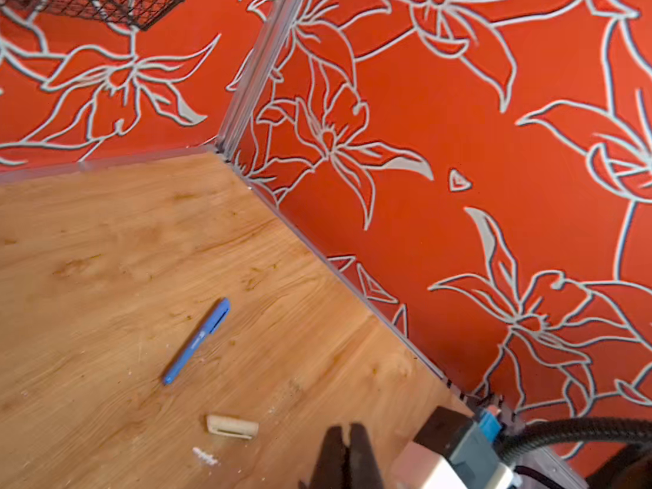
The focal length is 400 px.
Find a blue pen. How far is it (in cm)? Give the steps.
Pixel: (222, 307)
Endpoints: (164, 384), (228, 300)
Size in pixels = sqrt((228 - 164)^2 + (384 - 300)^2) = 106 px
Real size: about 13.1 cm
Depth = focal length * real size / size in pixels = 400 * 13.1 / 106 = 49.4 cm
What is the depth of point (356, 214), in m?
0.793
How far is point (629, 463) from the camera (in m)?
0.227
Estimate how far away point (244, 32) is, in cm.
72.9
